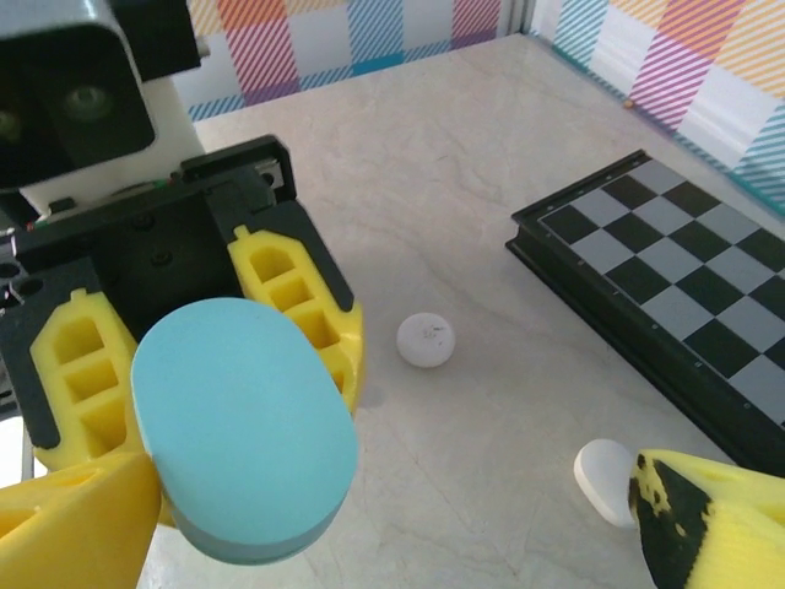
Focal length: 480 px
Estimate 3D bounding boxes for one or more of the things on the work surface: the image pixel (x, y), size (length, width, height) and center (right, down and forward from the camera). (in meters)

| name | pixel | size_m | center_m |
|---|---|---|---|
| white round disc | [426, 340] | [0.044, 0.044, 0.021] | [0.028, 0.041, 0.411] |

